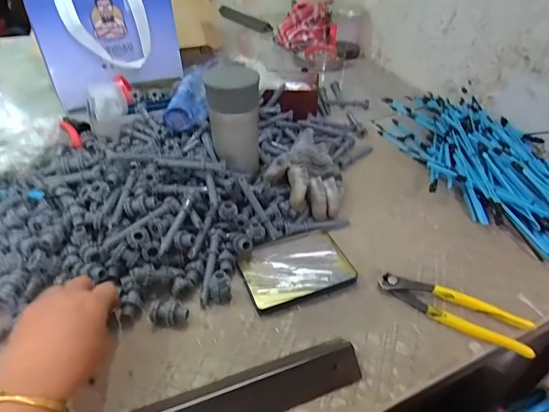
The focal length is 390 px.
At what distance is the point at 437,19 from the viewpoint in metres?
0.812

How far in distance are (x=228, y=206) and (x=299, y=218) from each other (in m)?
0.106

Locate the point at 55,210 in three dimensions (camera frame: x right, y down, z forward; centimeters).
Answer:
(-27.6, 0.7, 50.2)

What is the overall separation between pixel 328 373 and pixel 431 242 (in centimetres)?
25.0

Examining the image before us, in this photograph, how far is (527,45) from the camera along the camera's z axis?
64.8cm

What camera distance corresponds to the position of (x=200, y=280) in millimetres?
454

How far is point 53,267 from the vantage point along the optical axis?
459 millimetres

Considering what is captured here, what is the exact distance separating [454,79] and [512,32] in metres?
0.142

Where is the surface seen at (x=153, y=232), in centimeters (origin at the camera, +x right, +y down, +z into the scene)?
(-14.5, 3.3, 47.4)

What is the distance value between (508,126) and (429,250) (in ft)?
1.118

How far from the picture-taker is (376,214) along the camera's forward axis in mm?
564

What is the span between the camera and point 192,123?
0.652 m

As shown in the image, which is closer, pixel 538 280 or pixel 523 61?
pixel 538 280

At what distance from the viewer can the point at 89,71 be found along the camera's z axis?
74.4cm

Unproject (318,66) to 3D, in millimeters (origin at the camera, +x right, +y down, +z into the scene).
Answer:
(110, -347, 971)

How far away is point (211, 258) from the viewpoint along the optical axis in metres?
0.467

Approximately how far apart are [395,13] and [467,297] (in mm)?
733

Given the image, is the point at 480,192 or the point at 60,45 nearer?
the point at 480,192

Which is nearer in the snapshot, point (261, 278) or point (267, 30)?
point (261, 278)

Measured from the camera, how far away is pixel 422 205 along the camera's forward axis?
583 millimetres

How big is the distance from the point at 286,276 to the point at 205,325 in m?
0.113

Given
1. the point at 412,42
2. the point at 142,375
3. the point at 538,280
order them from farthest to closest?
1. the point at 412,42
2. the point at 538,280
3. the point at 142,375

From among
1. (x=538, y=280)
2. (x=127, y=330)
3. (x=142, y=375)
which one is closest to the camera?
(x=142, y=375)
